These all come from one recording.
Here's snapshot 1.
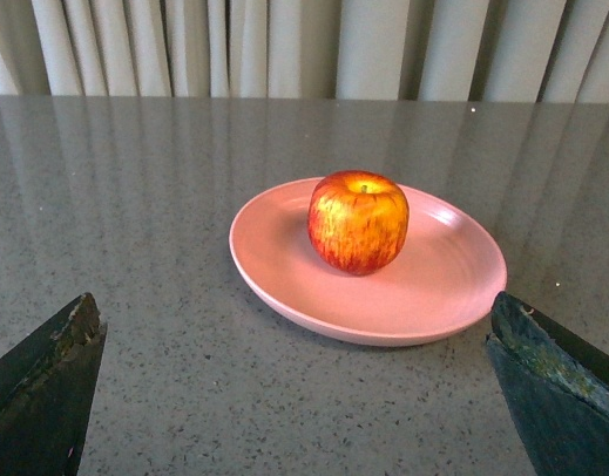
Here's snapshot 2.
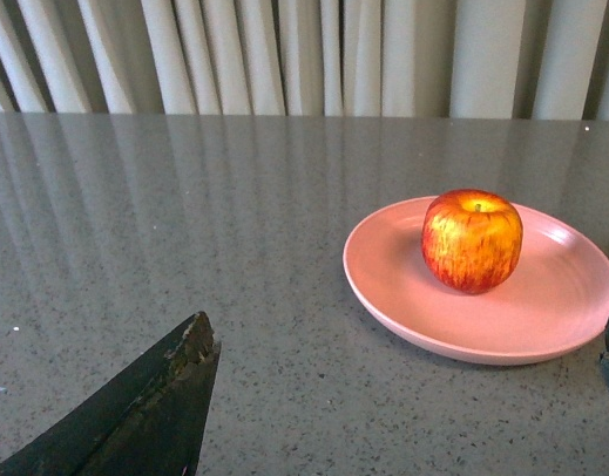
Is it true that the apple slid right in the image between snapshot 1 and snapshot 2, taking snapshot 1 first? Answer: yes
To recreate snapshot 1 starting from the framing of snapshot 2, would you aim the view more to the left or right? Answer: right
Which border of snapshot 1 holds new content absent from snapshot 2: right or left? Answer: right
